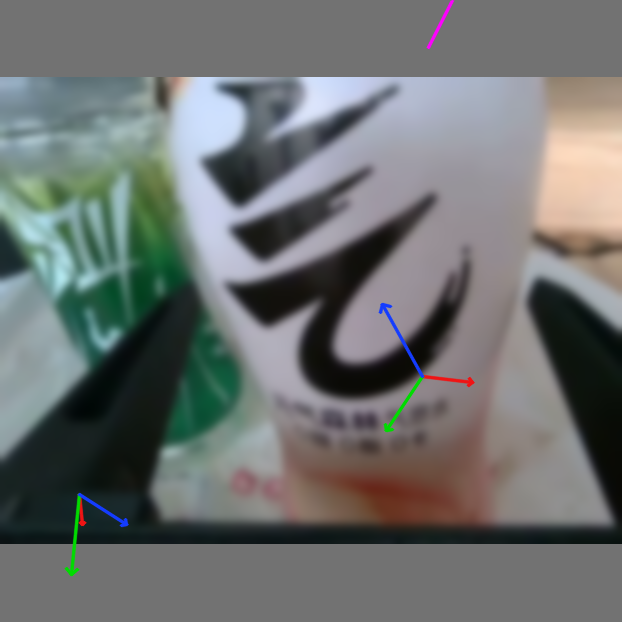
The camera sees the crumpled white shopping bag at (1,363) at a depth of 0.204 metres.
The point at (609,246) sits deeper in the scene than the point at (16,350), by 0.120 metres.
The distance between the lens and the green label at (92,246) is 0.154 metres.
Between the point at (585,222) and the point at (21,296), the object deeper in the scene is the point at (585,222).
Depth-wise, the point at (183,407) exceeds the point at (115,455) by 0.120 metres.
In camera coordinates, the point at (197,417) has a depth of 0.204 metres.
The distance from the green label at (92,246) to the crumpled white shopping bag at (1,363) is 0.094 metres.
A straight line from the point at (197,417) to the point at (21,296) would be 0.099 metres long.
